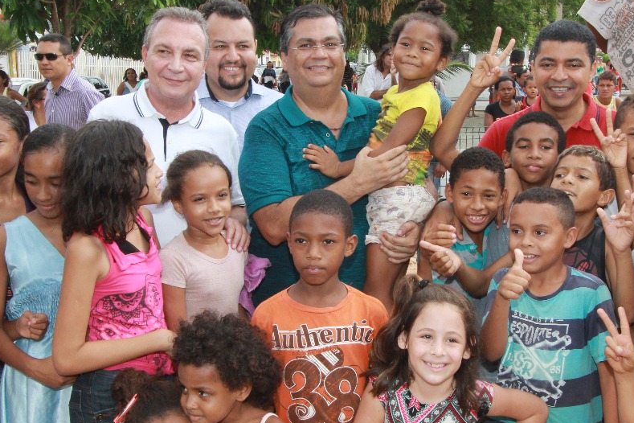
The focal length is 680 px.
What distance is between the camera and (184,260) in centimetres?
256

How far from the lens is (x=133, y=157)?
2.35 metres

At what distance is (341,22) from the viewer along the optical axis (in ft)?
10.5

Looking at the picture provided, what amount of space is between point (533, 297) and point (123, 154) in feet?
4.95

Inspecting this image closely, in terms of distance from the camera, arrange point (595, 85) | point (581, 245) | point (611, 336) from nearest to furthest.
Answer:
point (611, 336), point (581, 245), point (595, 85)

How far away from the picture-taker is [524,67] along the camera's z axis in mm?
13470

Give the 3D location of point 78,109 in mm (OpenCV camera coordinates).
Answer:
(-2334, -986, 6862)

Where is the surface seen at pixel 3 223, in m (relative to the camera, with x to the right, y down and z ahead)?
(-1.16, 0.05, 2.58)

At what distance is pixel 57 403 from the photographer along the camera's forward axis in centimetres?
247

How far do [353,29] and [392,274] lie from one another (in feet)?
44.7

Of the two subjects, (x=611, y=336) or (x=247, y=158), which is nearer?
(x=611, y=336)

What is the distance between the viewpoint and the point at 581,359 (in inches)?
89.9

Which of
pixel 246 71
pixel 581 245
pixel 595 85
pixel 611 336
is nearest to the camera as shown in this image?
pixel 611 336

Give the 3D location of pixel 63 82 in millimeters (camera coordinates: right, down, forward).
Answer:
(-2552, -1288, 7080)

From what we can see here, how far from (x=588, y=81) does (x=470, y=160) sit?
0.83 meters

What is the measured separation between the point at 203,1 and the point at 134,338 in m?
13.2

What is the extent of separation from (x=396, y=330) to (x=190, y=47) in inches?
65.4

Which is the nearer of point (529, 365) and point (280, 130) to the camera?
point (529, 365)

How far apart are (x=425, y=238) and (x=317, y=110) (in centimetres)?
76

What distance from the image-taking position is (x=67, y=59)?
700 centimetres

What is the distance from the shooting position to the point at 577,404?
228 centimetres

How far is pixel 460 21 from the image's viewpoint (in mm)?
20646

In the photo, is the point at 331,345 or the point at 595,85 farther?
the point at 595,85
